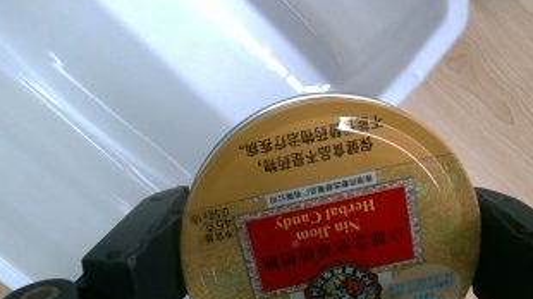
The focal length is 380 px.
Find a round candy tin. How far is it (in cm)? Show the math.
Position in the image: (332, 227)
Edges: (183, 237), (478, 237)
Span in the image = 478 - 183 = 295 px
Real span ≈ 6.6 cm
Distance = focal length * real span / span in the image = 380 * 6.6 / 295 = 8.5 cm
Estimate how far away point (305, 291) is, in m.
0.083
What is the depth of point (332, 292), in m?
0.083
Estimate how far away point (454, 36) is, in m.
0.118
